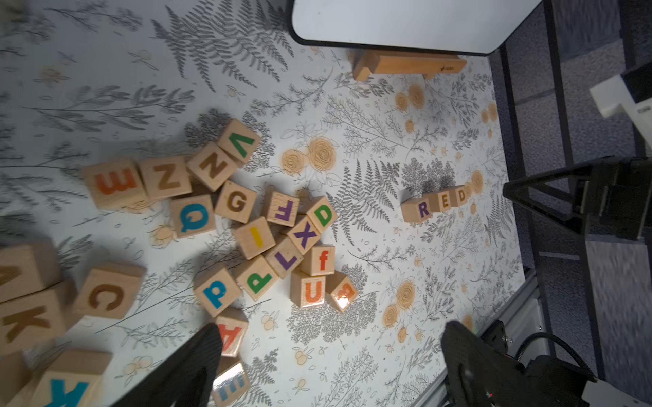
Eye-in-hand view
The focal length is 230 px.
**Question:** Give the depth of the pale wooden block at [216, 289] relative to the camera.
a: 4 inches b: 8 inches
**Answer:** b

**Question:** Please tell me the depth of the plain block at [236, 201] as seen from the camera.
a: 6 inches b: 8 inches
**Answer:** b

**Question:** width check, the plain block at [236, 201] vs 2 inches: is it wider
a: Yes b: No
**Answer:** b

